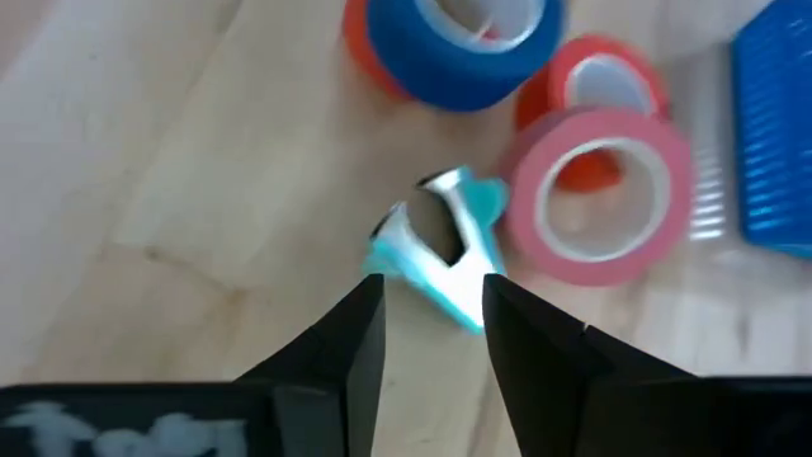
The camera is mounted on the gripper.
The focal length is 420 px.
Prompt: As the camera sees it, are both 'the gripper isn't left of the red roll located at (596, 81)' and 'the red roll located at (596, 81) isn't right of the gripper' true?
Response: no

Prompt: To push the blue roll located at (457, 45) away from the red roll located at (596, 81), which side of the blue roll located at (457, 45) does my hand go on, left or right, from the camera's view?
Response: right

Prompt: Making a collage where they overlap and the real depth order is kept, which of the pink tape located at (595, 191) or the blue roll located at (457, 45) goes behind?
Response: the pink tape

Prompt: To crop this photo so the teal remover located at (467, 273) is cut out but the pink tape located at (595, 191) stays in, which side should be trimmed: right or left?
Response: left

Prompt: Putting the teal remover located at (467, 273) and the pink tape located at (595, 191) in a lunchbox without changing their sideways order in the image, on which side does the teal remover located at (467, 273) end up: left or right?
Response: left

